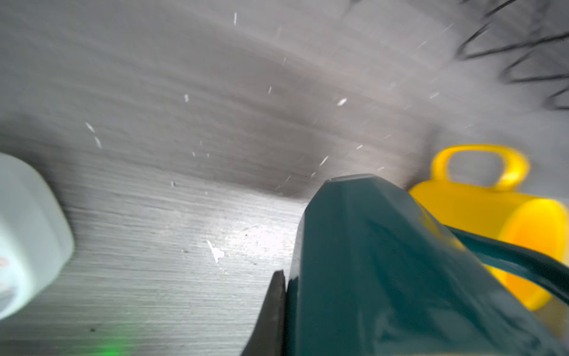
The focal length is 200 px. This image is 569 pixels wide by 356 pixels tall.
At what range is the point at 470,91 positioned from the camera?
0.804ft

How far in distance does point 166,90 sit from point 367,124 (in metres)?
0.19

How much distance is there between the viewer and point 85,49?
0.457ft

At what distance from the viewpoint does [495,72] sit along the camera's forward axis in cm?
25.3

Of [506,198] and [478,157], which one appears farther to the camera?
[478,157]

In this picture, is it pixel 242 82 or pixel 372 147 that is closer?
pixel 242 82

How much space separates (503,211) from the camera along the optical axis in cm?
14.4

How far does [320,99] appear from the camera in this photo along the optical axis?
0.19 metres

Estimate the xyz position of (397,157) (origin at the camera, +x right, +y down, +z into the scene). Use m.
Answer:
(0.119, -0.013, 0.224)

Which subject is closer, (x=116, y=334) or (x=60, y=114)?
(x=60, y=114)

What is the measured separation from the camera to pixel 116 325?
6.43 inches

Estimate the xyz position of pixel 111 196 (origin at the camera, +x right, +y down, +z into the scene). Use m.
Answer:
(-0.140, 0.019, 0.153)

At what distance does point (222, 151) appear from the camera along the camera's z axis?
6.77 inches

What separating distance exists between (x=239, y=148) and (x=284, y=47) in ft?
0.31

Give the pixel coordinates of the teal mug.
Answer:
[384,262]

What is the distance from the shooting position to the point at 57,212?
0.452 ft

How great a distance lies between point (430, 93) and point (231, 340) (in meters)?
0.32

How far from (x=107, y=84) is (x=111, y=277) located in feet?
0.46
